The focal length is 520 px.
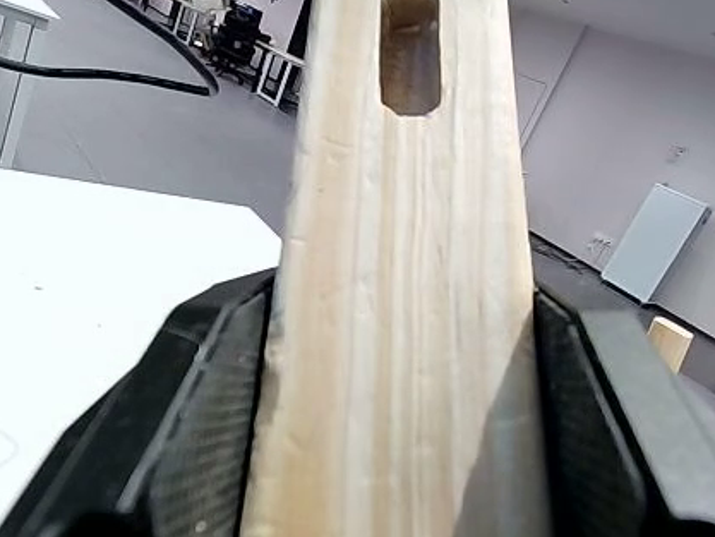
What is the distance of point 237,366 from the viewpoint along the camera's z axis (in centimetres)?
7.3

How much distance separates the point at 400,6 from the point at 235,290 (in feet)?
0.216

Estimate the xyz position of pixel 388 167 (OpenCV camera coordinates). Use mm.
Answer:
(5, -17, 86)

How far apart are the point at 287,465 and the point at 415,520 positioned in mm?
18

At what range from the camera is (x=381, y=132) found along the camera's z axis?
0.088m

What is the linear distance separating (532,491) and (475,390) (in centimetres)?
1.4

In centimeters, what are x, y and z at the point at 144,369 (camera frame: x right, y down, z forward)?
(-2.5, 1.2, 6.5)

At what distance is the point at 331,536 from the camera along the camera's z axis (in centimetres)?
6.8

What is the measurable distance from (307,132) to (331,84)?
1.1cm

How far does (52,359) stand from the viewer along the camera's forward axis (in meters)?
0.421

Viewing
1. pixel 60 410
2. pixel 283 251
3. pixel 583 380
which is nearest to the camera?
pixel 583 380

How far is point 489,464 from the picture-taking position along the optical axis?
6.9cm

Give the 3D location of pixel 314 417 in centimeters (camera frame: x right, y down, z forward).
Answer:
(-0.6, 2.0, 7.3)

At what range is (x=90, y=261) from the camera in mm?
563

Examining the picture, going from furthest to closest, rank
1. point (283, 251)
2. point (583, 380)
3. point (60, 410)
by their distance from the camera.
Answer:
point (60, 410)
point (283, 251)
point (583, 380)

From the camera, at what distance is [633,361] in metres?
0.061

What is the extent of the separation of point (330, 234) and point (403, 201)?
0.013 metres

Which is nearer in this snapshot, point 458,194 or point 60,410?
point 458,194

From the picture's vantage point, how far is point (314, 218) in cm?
8.3

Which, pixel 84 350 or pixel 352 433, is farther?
pixel 84 350

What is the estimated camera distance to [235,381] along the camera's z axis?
72mm

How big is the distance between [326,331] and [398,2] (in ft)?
0.225

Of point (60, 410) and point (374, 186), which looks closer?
point (374, 186)
